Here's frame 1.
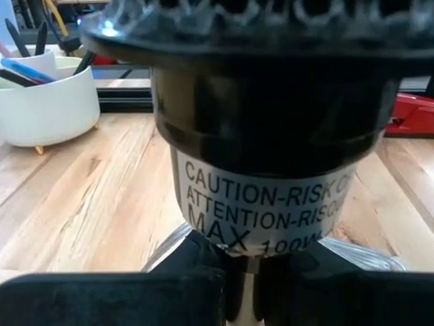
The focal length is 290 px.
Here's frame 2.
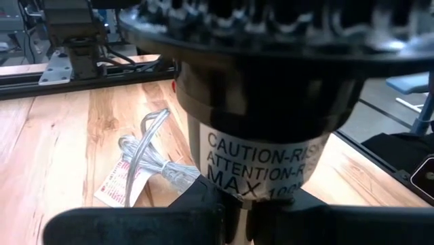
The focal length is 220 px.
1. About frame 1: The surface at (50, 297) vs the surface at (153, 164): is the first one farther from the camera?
Nope.
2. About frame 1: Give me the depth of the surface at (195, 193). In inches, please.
2.6
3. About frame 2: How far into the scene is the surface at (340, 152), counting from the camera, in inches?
12.0
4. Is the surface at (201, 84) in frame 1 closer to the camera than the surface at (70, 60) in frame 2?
Yep.
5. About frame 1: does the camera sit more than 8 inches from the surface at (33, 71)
Yep.
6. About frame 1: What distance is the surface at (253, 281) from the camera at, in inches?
2.9
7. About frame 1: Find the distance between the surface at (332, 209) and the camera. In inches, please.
2.6
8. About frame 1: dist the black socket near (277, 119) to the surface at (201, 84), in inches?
0.6
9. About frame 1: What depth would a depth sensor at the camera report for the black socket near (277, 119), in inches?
2.0
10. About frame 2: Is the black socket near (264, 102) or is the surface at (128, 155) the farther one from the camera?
surface at (128, 155)
